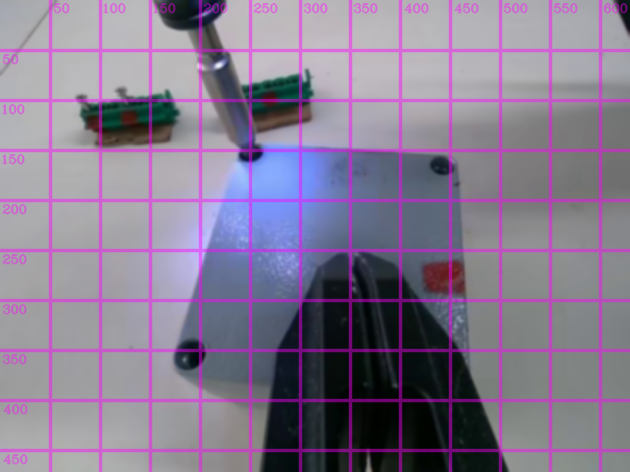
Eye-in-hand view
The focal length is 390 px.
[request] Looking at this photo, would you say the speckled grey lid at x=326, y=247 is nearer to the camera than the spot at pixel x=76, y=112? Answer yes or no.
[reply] Yes.
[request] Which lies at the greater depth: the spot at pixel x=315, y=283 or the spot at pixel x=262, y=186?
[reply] The spot at pixel x=262, y=186.
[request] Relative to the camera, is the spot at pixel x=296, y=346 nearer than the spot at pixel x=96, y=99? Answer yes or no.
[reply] Yes.
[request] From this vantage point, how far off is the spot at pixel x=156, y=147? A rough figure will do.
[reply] Around 21 cm.
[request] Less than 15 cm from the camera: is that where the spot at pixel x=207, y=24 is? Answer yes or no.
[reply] Yes.
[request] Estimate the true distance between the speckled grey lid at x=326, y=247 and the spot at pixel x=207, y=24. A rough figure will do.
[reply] Around 6 cm.
